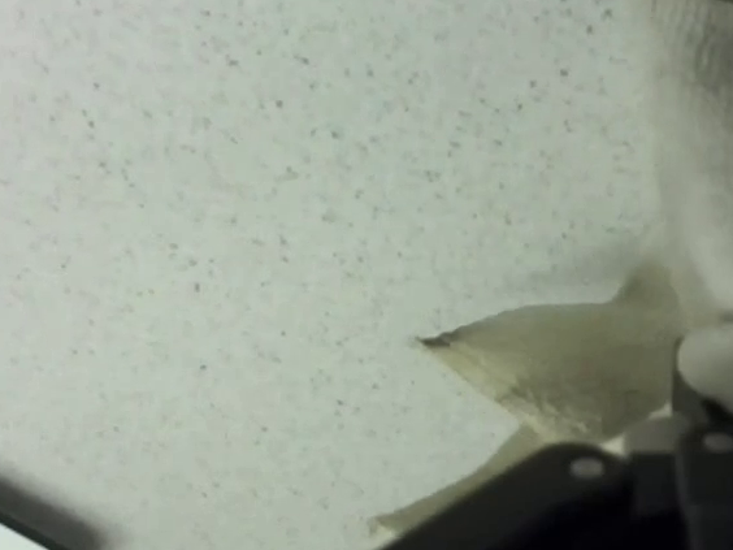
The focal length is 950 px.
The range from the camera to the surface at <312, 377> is 363 millimetres.
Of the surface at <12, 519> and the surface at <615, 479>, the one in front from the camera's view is the surface at <615, 479>.
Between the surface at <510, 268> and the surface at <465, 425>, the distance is 74 millimetres.
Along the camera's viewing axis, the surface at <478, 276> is 318 millimetres out.
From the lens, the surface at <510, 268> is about 313 millimetres away.
